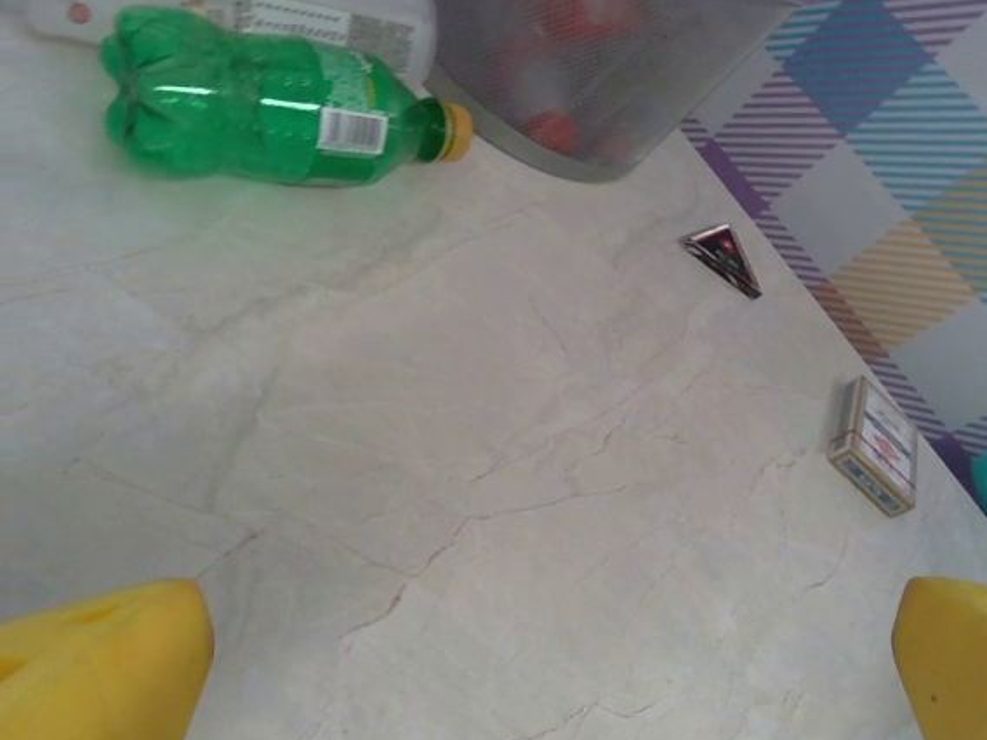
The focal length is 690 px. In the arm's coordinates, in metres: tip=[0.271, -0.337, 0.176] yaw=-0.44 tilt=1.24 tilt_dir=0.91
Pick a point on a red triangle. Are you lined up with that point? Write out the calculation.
Red triangle: at (722, 261)
Going straight down, the gripper lands: below the picture
Offset right in the picture: about 0.232 m
Offset up in the picture: about 0.343 m
Picture right, in the arm's axes = (cos(yaw), sin(yaw)) = (cos(-0.44), sin(-0.44)) = (0.905, -0.426)
Picture up, in the arm's axes = (-sin(yaw), cos(yaw)) = (0.426, 0.905)
Move = offset right * picture right + offset up * picture up = 0.232 * (0.905, -0.426) + 0.343 * (0.426, 0.905) = (0.356, 0.212) m
Target = tip + move = (0.271, -0.337) + (0.356, 0.212) = (0.627, -0.125) m
Distance to move = sqrt(0.356^2 + 0.212^2) = 0.414 m
Lined up (within 0.02 m)? 0.414 >= 0.02, so no
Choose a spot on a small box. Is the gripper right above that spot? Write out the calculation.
Small box: at (874, 447)
Going straight down, the gripper lands: below the picture
Offset right in the picture: about 0.333 m
Offset up in the picture: about 0.215 m
Picture right, in the arm's axes = (cos(yaw), sin(yaw)) = (cos(-0.44), sin(-0.44)) = (0.905, -0.426)
Picture up, in the arm's axes = (-sin(yaw), cos(yaw)) = (0.426, 0.905)
Move = offset right * picture right + offset up * picture up = 0.333 * (0.905, -0.426) + 0.215 * (0.426, 0.905) = (0.393, 0.053) m
Target = tip + move = (0.271, -0.337) + (0.393, 0.053) = (0.664, -0.284) m
Distance to move = sqrt(0.393^2 + 0.053^2) = 0.397 m
Lined up (within 0.02 m)? 0.397 >= 0.02, so no
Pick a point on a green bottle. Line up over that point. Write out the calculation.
Green bottle: at (261, 106)
Going straight down, the gripper lands: below the picture
Offset right in the picture: about -0.072 m
Offset up in the picture: about 0.217 m
Picture right, in the arm's axes = (cos(yaw), sin(yaw)) = (cos(-0.44), sin(-0.44)) = (0.905, -0.426)
Picture up, in the arm's axes = (-sin(yaw), cos(yaw)) = (0.426, 0.905)
Move = offset right * picture right + offset up * picture up = -0.072 * (0.905, -0.426) + 0.217 * (0.426, 0.905) = (0.027, 0.227) m
Target = tip + move = (0.271, -0.337) + (0.027, 0.227) = (0.298, -0.110) m
Distance to move = sqrt(0.027^2 + 0.227^2) = 0.229 m
Lined up before moving (within 0.02 m)? 0.229 >= 0.02, so no
